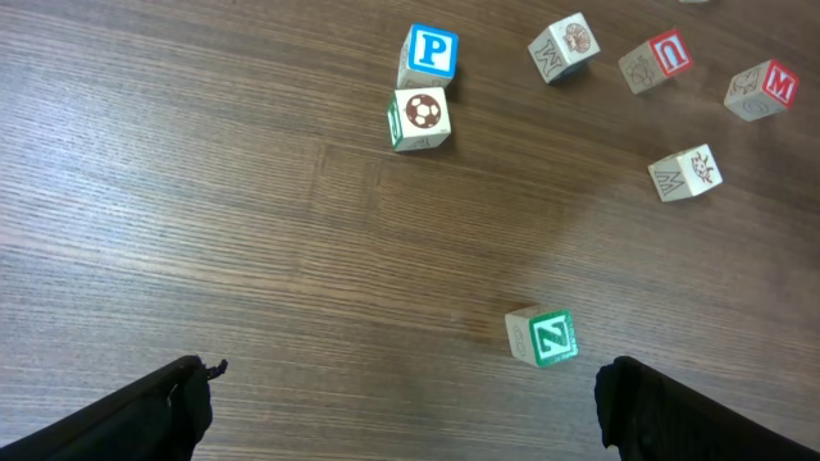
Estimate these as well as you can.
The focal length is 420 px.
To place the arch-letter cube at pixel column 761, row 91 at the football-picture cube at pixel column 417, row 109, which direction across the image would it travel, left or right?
left

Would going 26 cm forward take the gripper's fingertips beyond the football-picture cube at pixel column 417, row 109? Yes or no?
yes

